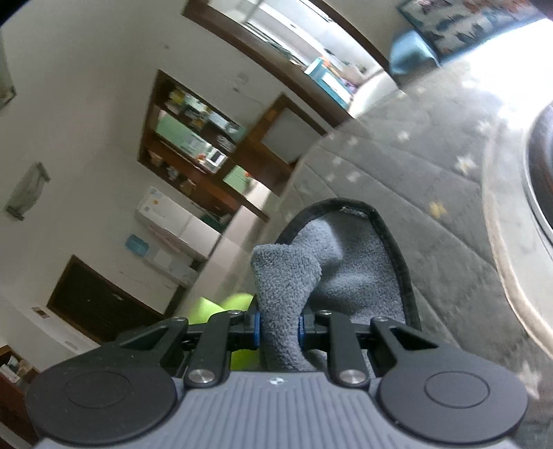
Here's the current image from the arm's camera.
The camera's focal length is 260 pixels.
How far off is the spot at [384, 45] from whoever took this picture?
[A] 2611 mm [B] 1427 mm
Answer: B
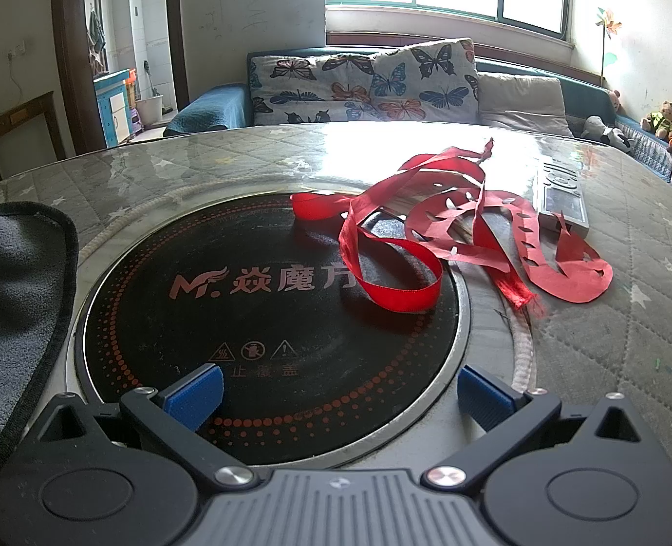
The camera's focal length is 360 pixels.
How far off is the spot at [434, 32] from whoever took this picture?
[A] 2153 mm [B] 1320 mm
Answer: A
